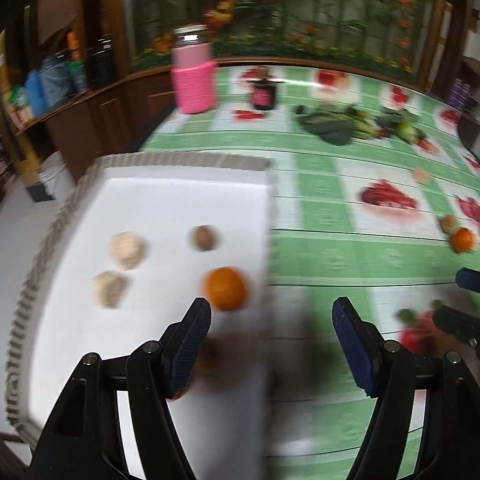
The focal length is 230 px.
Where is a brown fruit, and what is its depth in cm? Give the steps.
Pixel: (205, 237)
Edges: (191, 239), (217, 236)
Span in pixels = sqrt((217 - 191)**2 + (239 - 236)**2) = 26 px
Real span ~ 2.3 cm
Depth = focal length * real span / span in pixels = 230 * 2.3 / 26 = 20.3 cm
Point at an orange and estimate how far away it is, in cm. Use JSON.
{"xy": [225, 288], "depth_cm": 15.0}
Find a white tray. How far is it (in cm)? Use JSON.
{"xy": [164, 192], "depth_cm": 23.4}
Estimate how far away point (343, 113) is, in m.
0.350
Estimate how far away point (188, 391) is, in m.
0.128
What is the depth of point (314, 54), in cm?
90.6
